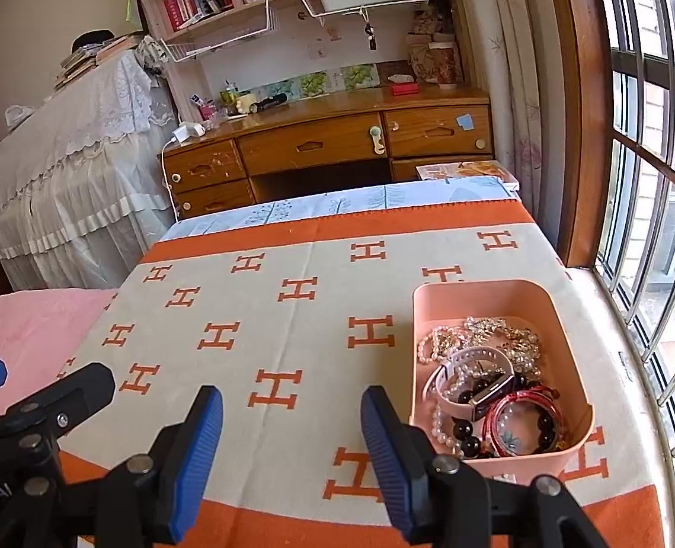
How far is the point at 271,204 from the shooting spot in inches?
27.32

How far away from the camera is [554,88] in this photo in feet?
2.474

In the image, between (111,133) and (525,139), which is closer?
(525,139)

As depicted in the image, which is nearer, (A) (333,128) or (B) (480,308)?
(B) (480,308)

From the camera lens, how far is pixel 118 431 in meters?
0.299

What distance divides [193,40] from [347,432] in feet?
5.611

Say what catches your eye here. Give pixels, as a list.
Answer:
- jewelry [492,383]

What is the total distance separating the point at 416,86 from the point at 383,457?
4.100ft

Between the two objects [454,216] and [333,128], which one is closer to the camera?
[454,216]

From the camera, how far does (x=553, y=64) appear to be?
710mm

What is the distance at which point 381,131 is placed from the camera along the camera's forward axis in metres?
1.065

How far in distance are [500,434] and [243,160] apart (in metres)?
1.182

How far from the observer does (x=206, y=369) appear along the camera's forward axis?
357 millimetres

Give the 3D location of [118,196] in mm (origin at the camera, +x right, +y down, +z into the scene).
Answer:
(-862, -326, 1234)

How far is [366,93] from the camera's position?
1300 mm

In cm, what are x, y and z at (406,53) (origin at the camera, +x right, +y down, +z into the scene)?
(32.0, -94.5, 132.9)

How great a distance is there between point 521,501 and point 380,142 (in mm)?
1128

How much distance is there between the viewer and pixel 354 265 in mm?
461
